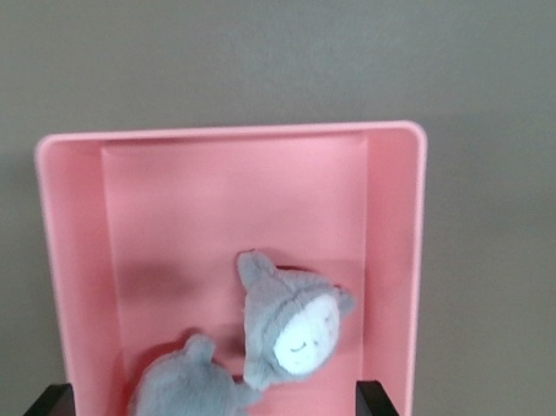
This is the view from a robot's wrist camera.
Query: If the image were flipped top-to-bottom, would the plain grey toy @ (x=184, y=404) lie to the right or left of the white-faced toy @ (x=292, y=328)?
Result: left
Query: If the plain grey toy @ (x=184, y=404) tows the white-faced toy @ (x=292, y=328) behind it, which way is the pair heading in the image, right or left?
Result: left
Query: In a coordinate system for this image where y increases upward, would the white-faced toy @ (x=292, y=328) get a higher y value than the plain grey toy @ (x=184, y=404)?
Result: yes
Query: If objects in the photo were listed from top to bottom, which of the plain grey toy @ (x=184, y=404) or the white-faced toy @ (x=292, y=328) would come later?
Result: the plain grey toy
